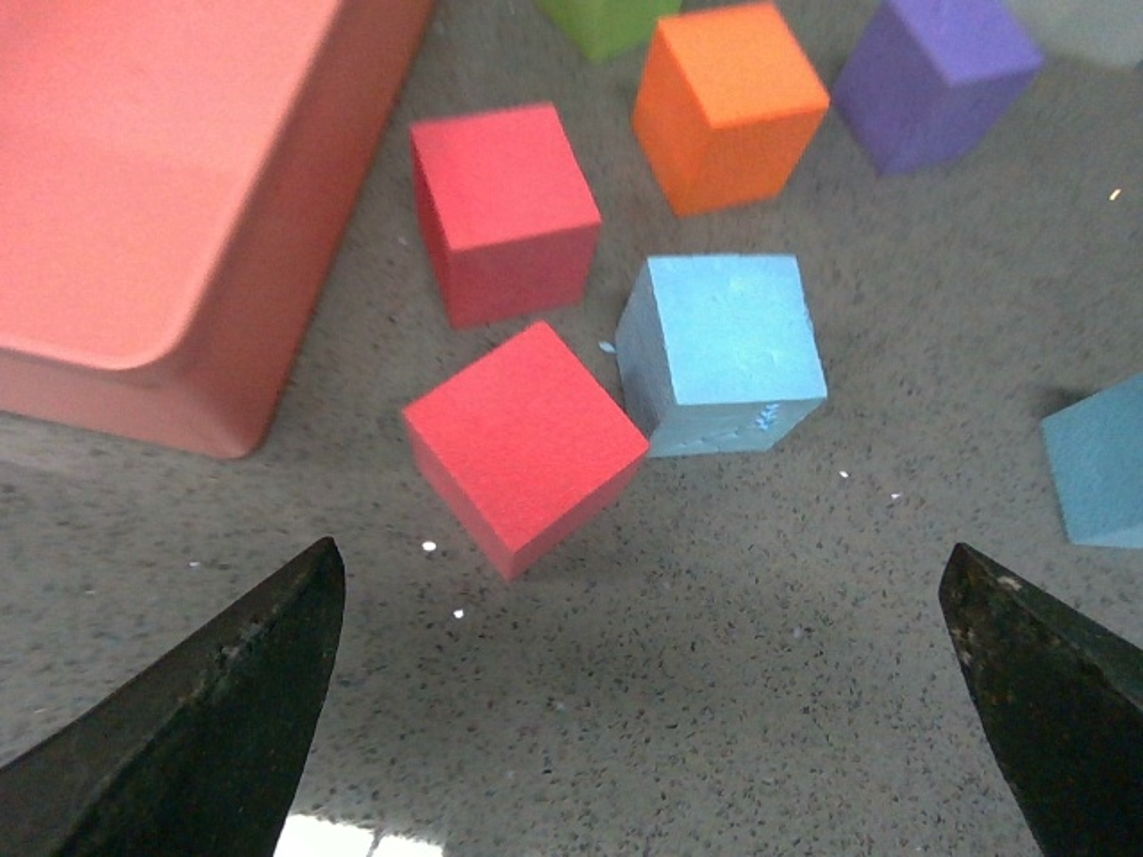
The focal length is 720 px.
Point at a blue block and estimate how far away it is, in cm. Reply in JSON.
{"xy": [720, 365], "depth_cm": 24.9}
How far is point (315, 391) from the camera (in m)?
0.288
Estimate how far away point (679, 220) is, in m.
0.346
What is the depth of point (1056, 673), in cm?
8.0
